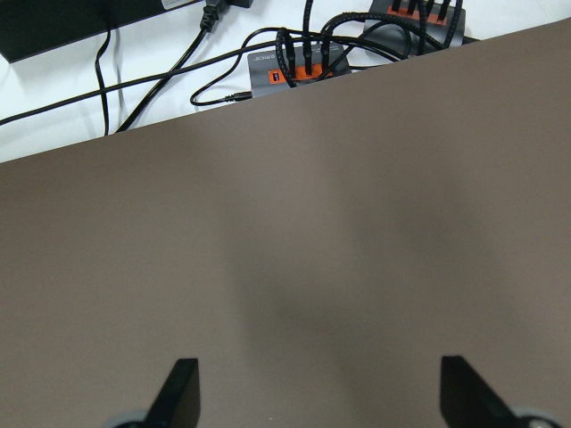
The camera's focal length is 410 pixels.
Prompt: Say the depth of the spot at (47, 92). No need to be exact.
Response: It's roughly 17 in from the lens.

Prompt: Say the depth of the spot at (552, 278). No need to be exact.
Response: It's roughly 10 in from the lens.

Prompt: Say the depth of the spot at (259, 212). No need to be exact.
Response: It's roughly 11 in from the lens.

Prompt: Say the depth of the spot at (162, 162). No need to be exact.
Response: It's roughly 12 in from the lens.

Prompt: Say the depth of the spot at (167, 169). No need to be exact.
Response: It's roughly 12 in from the lens.

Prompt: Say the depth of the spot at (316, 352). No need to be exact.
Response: It's roughly 10 in from the lens.

